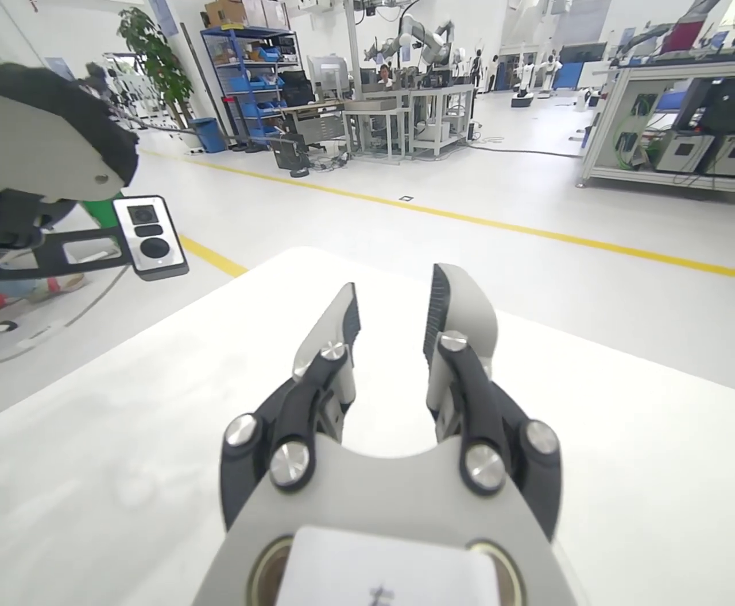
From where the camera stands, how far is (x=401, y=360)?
371mm

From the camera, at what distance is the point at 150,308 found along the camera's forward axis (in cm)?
152.3

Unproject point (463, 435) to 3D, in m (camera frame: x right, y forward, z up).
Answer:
(0.018, 0.061, -0.037)

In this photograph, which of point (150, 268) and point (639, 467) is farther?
point (639, 467)

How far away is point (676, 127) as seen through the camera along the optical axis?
2154mm

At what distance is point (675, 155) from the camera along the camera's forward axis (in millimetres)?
2115

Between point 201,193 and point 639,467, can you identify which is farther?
point 201,193

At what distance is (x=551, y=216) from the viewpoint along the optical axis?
211.2 centimetres

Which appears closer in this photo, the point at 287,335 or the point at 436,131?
the point at 287,335

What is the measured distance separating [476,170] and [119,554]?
361.8 centimetres

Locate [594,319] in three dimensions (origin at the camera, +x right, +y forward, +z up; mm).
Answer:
(1014, 1268, -180)

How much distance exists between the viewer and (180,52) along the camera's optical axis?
3.716 metres

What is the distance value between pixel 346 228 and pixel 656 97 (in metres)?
2.732

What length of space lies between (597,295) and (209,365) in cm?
172.8

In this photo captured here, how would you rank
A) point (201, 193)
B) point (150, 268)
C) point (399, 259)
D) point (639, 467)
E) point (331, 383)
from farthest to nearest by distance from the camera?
point (201, 193) > point (399, 259) > point (639, 467) > point (150, 268) > point (331, 383)

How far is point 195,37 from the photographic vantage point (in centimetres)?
356.4

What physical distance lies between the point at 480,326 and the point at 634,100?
323.0 centimetres

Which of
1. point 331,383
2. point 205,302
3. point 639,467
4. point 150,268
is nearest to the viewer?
point 331,383

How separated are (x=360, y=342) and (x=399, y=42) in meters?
3.861

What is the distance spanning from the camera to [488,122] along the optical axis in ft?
16.066

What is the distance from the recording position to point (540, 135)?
423.3 cm

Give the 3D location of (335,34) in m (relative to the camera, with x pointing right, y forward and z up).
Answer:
(-0.966, 4.539, 4.413)

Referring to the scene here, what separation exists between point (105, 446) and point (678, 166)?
3503mm
